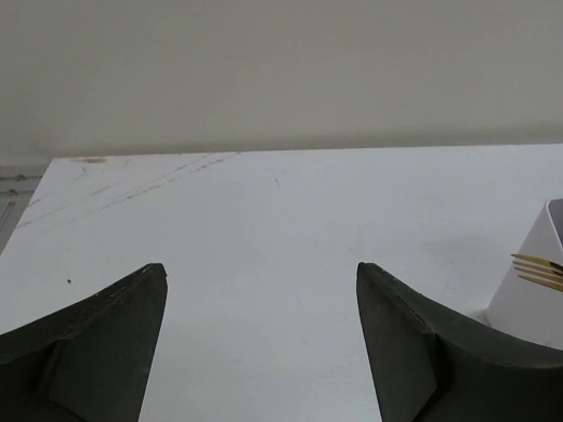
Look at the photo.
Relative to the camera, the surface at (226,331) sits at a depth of 0.366 m.
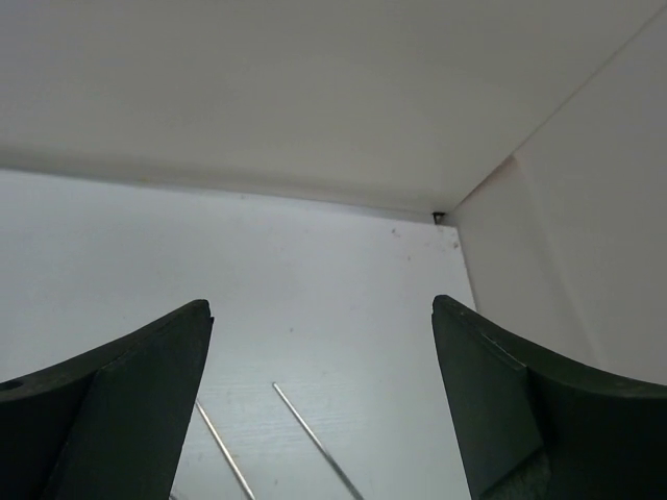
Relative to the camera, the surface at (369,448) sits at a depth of 0.436 m.
